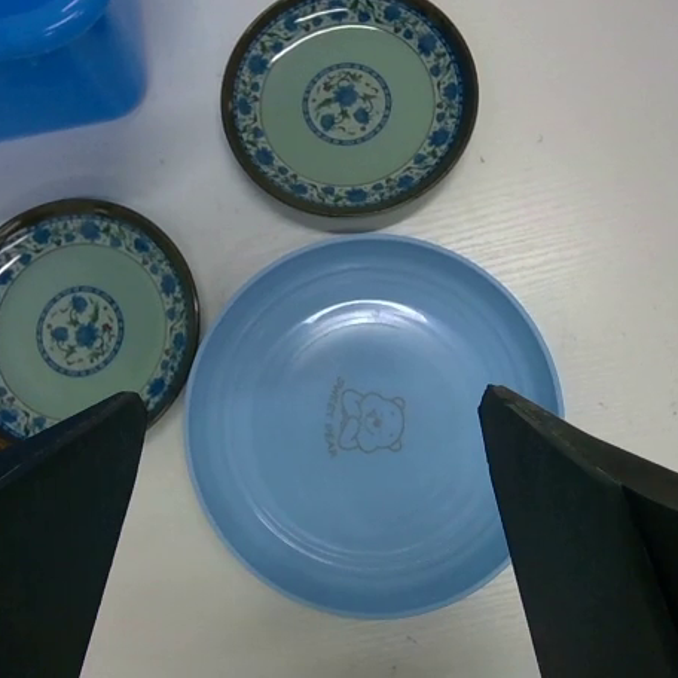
Moving the small teal patterned plate located at (72, 312) away from the photo's centre by pulling: which side is the puller on, left or right?
left
Should the operator aim the camera further left or right to push the small teal patterned plate located at (72, 312) out of the frame sooner?
right
